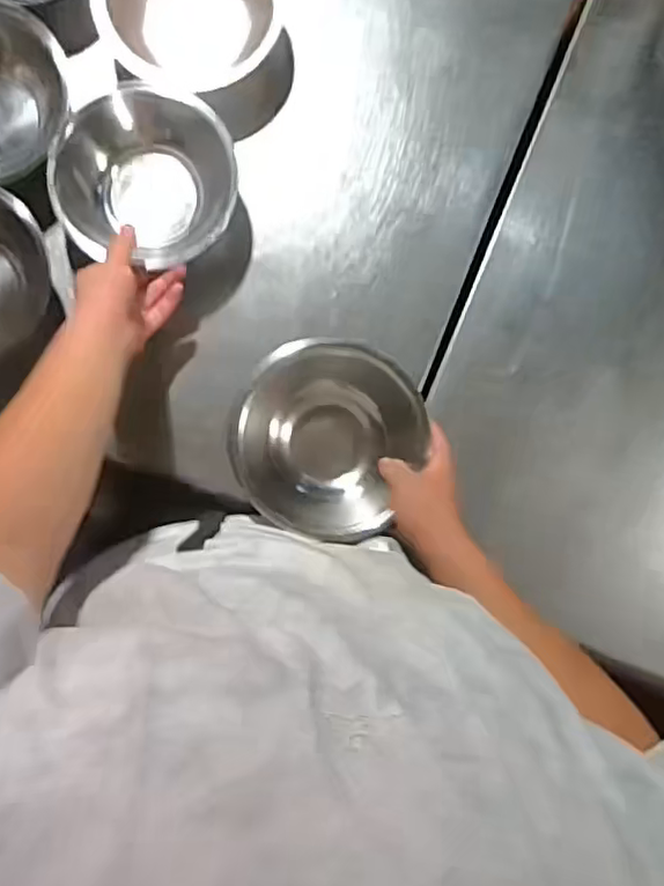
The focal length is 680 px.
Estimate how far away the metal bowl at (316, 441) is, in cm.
67.4
